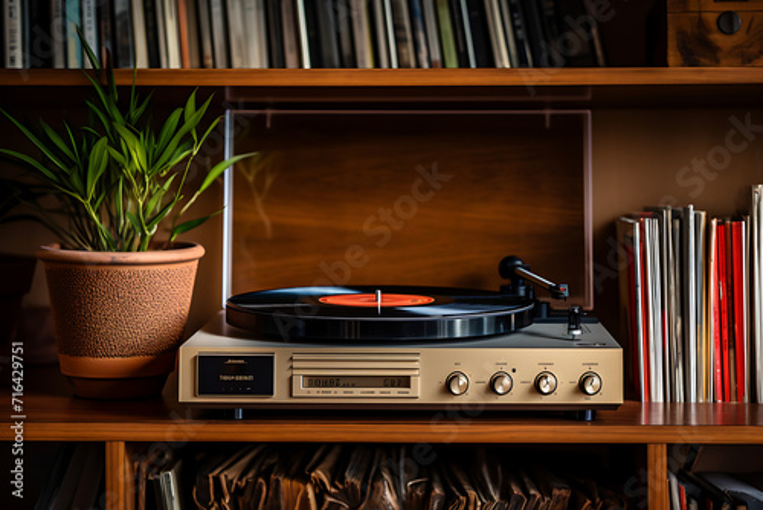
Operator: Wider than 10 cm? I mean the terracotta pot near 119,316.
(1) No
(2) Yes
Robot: 2
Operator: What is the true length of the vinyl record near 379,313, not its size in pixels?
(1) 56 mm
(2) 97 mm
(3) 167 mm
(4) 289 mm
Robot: 4
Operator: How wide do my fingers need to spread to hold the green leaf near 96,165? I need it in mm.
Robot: 17 mm
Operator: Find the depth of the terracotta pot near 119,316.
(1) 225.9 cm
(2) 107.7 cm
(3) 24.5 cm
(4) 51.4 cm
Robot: 2
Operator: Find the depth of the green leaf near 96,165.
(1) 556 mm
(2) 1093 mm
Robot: 2
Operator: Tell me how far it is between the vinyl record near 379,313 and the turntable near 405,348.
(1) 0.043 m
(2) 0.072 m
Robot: 1
